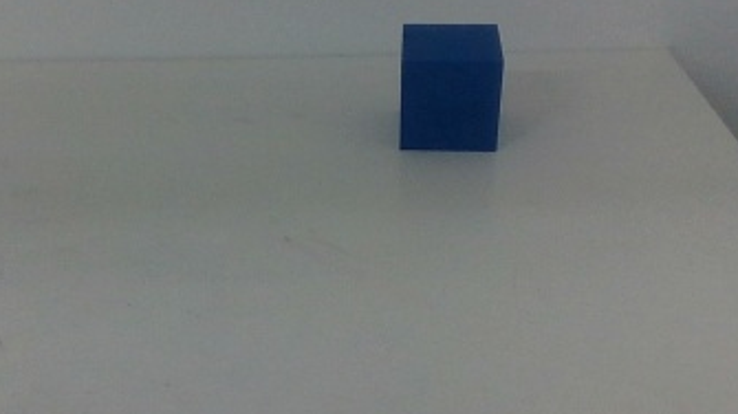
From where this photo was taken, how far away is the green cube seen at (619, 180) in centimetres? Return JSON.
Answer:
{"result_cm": null}
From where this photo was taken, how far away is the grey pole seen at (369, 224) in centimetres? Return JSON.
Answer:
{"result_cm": null}
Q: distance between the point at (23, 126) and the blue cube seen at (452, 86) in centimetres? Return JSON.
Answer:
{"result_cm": 24.3}
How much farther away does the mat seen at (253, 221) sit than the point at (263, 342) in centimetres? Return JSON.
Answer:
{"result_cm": null}
